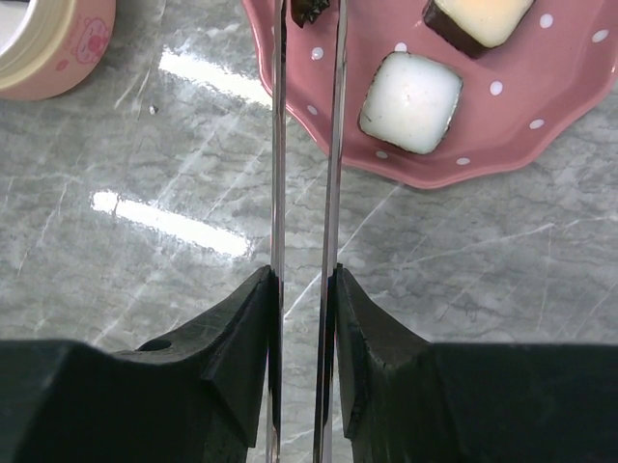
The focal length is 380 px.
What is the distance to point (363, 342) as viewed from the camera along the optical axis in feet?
0.252

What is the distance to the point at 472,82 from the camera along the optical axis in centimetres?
20.4

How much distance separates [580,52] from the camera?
0.197 metres

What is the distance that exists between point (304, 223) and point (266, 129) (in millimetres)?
60

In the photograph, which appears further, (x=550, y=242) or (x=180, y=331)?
(x=550, y=242)

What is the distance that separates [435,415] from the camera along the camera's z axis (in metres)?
0.032

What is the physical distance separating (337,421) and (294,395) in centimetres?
3.3

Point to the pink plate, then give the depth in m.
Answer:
[541, 145], 0.194 m

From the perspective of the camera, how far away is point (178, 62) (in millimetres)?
217

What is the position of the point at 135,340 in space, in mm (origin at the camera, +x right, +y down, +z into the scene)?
(-119, 74, 248)

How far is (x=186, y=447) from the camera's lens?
0.061 metres

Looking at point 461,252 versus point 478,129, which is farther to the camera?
point 461,252

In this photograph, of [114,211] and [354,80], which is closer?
[354,80]

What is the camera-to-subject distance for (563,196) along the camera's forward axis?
0.222 meters

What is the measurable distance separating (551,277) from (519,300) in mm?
23

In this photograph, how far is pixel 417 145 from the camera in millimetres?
186

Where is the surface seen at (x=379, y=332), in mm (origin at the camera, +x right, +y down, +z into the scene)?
(14, 23, 84)

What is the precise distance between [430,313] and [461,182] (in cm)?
8.2
